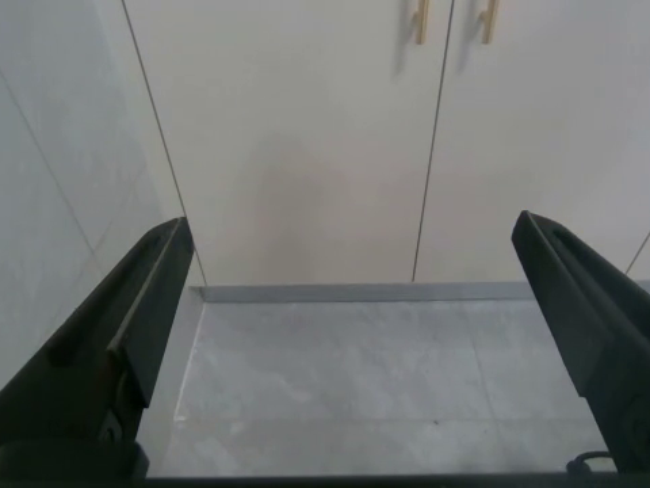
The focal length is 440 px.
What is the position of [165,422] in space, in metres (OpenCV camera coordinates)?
(-0.270, 0.301, 0.738)

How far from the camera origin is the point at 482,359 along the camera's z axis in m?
0.844

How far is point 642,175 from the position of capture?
2.254ft

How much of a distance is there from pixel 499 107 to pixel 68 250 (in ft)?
1.873

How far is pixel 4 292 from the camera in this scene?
1.279 feet

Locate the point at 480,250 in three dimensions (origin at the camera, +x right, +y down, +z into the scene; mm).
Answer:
(275, 11, 789)

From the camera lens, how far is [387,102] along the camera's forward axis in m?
0.604

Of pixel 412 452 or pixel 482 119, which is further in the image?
pixel 412 452

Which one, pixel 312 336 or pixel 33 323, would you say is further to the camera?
pixel 312 336

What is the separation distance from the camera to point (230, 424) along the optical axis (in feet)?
2.502

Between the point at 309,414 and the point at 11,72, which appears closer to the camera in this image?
the point at 11,72

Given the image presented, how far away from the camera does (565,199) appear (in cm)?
71.7

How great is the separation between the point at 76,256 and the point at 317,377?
0.485 meters

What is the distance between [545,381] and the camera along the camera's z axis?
810mm

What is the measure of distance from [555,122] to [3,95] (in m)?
0.659

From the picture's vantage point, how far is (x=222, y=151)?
2.128 ft

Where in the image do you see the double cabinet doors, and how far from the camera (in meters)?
[434,122], 0.625 meters

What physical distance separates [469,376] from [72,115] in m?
0.751
